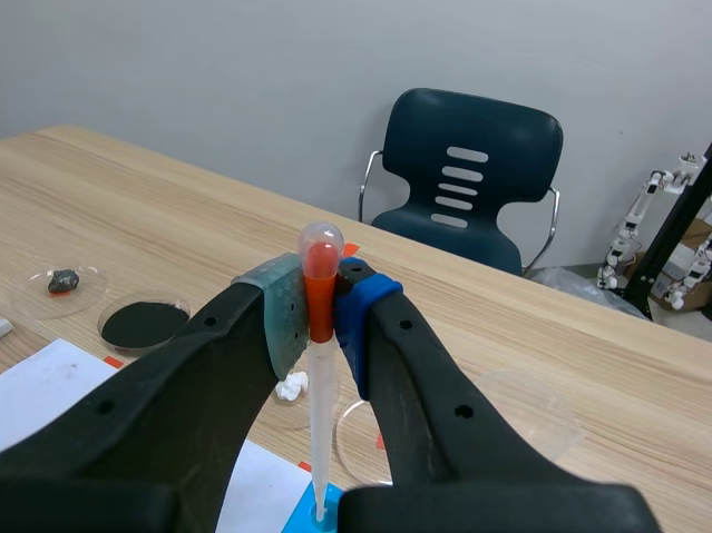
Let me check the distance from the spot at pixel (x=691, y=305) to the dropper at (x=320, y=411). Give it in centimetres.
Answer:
Somewhere around 214.5 cm.
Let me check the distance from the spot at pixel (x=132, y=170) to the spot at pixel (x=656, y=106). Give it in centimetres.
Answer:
Somewhere around 146.9 cm.
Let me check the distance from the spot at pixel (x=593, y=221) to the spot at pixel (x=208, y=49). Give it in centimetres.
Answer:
Somewhere around 144.7 cm.
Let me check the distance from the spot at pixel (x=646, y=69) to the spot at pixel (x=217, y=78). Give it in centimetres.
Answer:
Somewhere around 119.8 cm.
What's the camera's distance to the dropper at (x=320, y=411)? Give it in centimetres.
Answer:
It's 13.2 cm away.
